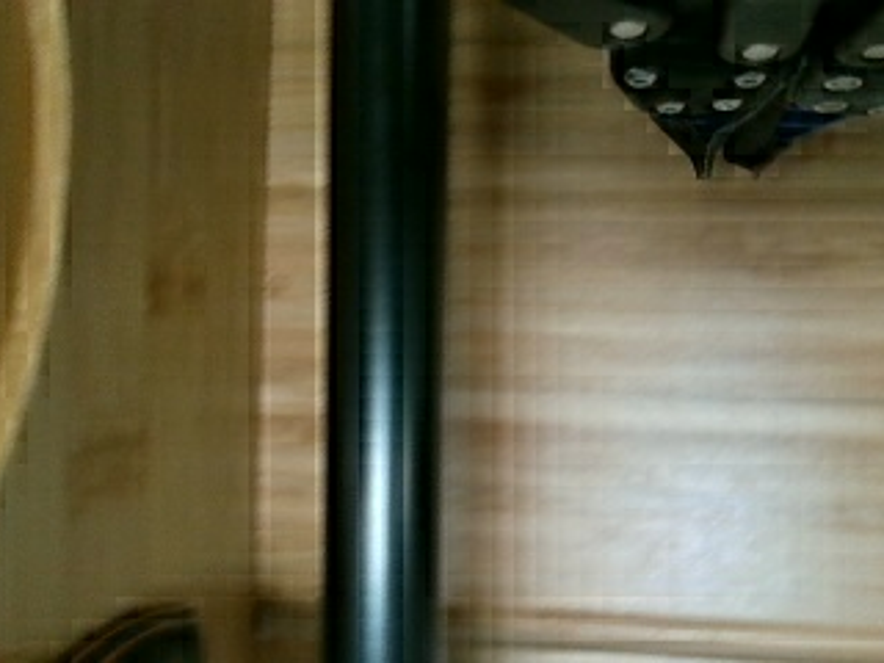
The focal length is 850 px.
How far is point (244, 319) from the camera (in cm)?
20.6
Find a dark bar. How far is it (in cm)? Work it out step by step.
Position in the image: (390, 34)
Opposite edges: (331, 330), (438, 332)
Span in the image = √((438 − 331)² + (332 − 330)²) = 107 px
True span ≈ 1.9 cm
Depth = focal length × true span / span in the image = 850 × 1.9 / 107 = 15.1 cm
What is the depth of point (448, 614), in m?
0.211
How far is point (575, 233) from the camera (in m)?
0.210
